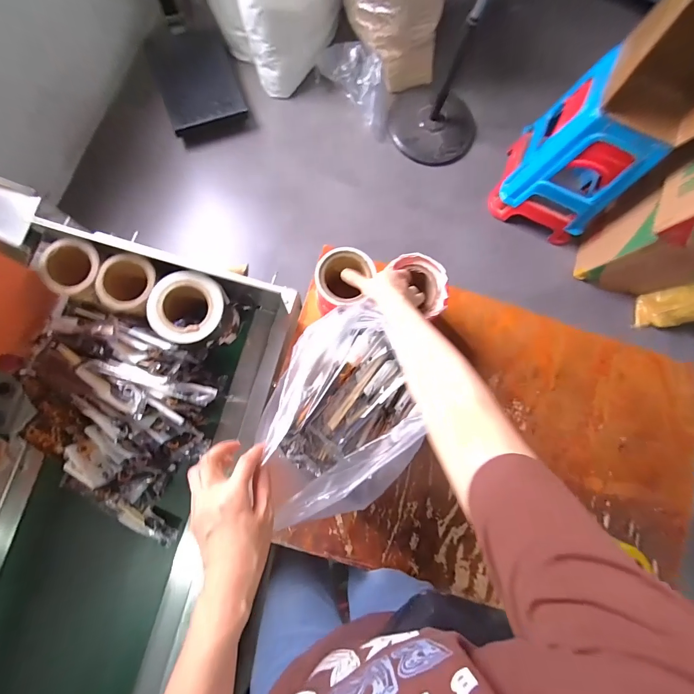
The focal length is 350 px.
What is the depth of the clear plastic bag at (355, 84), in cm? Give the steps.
Edges: (320, 55), (386, 129)
Real size ≈ 40.1 cm
Size in pixels = sqrt((386 - 320)^2 + (129 - 55)^2) = 99 px
Distance = focal length * real size / size in pixels = 350 * 40.1 / 99 = 141.8 cm
